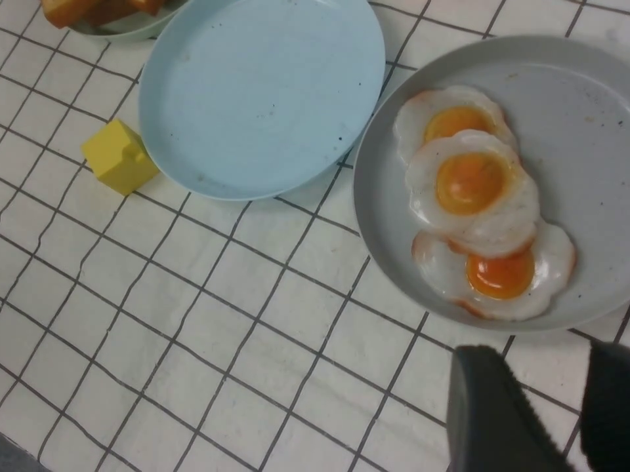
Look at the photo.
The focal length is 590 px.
> Check whether the distance from the camera to the surface at [377, 448] exceeds 10 centimetres. Return a boolean.
True
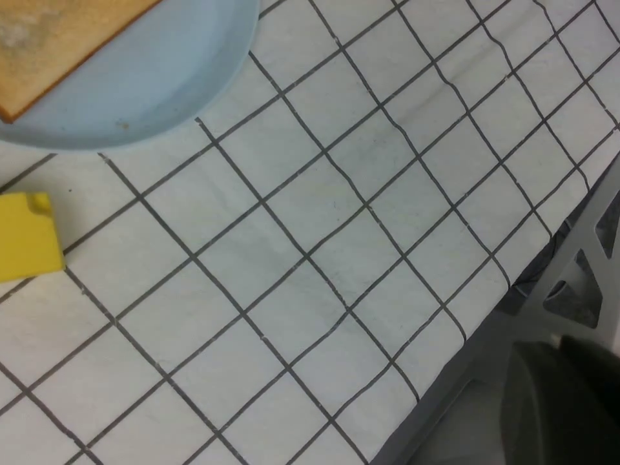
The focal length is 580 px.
> Check whether the distance from the camera to the surface at [480, 144] exceeds 20 centimetres. Return a boolean.
True
